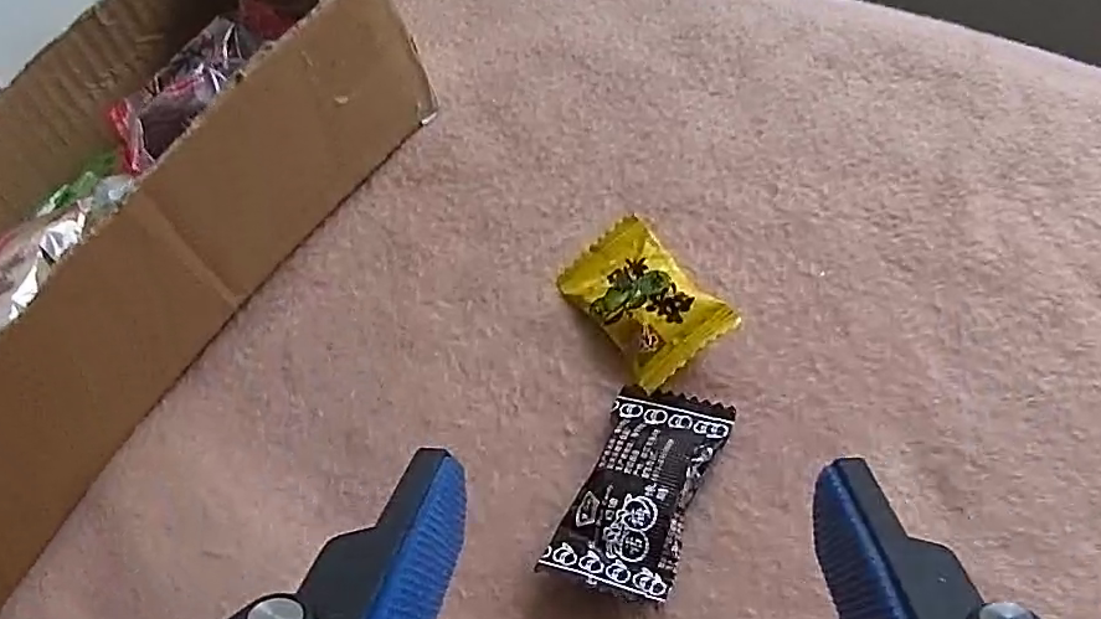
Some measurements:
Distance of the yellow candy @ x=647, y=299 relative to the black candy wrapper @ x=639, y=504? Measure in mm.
Around 52 millimeters.
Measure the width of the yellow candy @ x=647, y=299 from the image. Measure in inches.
Around 1.0 inches.
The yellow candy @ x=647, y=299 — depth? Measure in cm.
Around 18.5 centimeters.
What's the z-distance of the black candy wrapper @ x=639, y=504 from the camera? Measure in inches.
Around 6.1 inches.
